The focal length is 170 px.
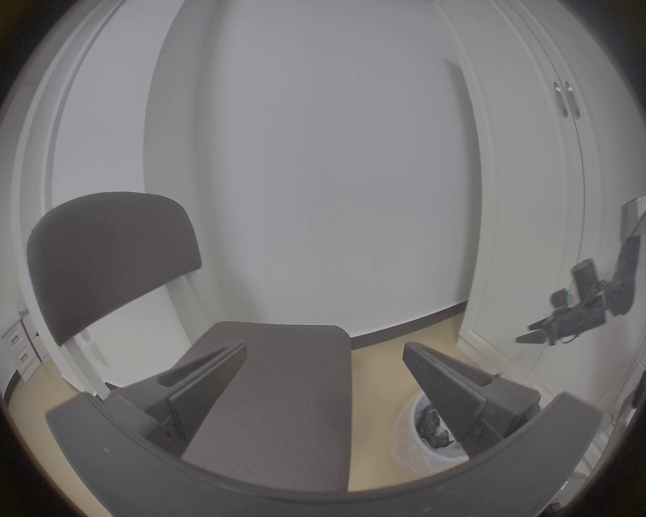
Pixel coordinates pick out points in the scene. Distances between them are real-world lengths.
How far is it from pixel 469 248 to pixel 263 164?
44.09 inches

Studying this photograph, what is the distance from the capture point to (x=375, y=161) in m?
0.610

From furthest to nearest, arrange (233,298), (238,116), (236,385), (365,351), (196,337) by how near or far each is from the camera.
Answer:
(365,351) > (233,298) > (238,116) > (196,337) > (236,385)

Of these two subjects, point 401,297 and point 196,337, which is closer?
point 196,337

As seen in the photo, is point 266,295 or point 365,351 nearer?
point 266,295

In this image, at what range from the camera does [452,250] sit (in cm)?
79.3

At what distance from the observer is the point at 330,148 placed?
57.1 centimetres

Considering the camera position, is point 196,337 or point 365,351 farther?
point 365,351

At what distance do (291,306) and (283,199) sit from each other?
1.419 feet

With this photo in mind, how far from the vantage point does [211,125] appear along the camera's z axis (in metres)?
0.466

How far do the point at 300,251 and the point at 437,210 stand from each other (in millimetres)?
658

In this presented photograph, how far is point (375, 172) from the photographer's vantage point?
24.54 inches

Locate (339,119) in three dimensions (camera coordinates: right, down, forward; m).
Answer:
(0.059, -0.522, 0.543)

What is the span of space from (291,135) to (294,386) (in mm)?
716

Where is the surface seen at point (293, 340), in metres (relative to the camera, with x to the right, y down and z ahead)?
(-0.066, 0.180, 0.362)

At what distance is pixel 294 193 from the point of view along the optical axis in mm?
598

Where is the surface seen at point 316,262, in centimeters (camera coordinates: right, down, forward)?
(-2.7, 1.2, 68.3)

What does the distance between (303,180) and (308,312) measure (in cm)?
53.8

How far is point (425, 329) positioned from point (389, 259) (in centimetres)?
55.1

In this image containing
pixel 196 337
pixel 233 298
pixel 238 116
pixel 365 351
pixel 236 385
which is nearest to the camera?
pixel 236 385

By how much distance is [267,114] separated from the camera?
1.628 feet

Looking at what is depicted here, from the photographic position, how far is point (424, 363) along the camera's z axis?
0.226 ft

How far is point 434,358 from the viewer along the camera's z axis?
0.066 m
